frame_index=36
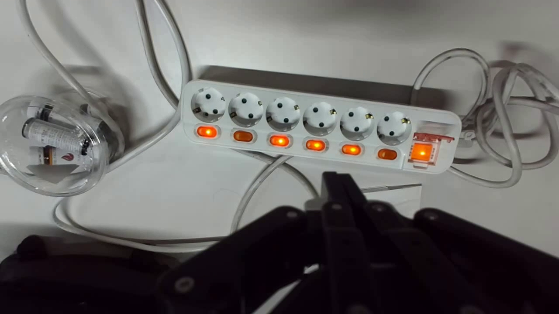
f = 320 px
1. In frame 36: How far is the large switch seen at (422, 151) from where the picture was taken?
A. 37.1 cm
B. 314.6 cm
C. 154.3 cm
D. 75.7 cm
A.
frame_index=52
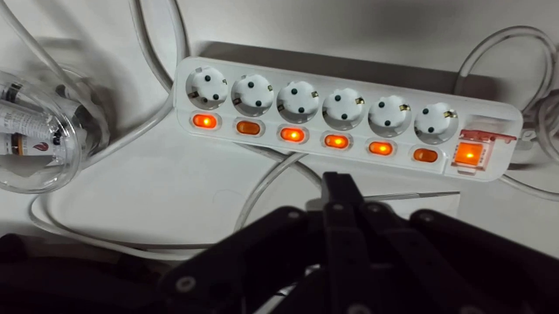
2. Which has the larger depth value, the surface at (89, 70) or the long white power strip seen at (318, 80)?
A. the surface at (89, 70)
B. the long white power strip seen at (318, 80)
A.
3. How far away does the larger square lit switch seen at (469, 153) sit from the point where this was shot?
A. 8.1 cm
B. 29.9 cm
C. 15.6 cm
B.
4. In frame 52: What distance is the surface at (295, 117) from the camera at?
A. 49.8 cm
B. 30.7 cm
B.
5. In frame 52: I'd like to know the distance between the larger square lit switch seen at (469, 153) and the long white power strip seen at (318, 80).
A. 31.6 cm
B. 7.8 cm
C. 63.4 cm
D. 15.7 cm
D.
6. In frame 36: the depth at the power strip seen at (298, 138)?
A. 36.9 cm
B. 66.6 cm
A.
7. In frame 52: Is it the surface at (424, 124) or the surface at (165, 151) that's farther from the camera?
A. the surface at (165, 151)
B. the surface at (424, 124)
A.
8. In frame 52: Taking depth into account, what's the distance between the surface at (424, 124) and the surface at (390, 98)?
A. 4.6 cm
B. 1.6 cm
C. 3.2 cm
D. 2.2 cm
A.
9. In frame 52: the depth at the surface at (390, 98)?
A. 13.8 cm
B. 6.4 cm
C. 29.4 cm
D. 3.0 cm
C.
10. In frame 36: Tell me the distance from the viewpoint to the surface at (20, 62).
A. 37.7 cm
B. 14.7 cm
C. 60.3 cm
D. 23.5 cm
A.
